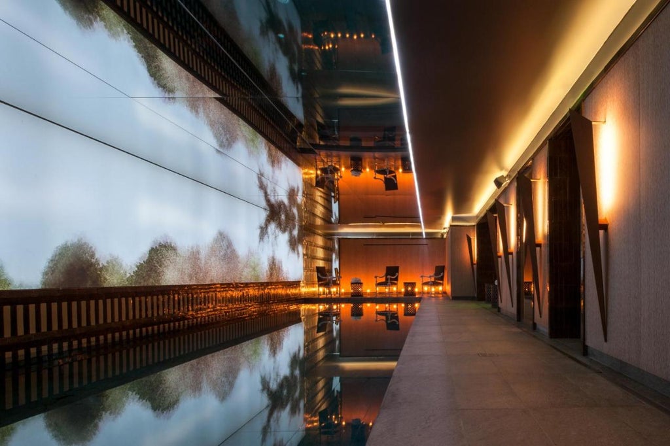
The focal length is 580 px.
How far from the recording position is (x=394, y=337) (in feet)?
25.5

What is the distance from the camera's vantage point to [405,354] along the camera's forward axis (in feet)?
18.7

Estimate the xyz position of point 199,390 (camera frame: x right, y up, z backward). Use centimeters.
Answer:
(-97, -121, -416)

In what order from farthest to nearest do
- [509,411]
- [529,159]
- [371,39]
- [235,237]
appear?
[235,237] → [529,159] → [371,39] → [509,411]

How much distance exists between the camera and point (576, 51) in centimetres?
495

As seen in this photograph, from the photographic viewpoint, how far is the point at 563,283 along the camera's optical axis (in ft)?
22.1

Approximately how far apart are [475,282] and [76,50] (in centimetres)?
1368

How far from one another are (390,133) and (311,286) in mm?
11632

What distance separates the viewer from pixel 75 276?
6.76 meters

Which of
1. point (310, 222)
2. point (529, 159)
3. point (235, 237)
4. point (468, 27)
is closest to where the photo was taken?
point (468, 27)

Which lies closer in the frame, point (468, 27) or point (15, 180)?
point (468, 27)

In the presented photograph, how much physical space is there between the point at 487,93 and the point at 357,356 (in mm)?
2979

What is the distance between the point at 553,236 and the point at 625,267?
2.56 meters

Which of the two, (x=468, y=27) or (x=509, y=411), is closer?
(x=509, y=411)

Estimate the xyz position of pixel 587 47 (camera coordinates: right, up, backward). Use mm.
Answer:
(2147, 1496, -4910)

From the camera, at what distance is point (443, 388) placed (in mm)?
3918

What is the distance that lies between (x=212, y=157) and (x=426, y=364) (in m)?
7.31

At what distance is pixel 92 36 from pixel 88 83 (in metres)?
0.60

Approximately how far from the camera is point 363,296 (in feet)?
68.1

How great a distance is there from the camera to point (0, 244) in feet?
18.2

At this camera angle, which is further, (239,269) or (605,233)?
(239,269)

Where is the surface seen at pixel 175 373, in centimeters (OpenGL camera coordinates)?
(-139, -131, -504)

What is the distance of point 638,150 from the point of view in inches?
156
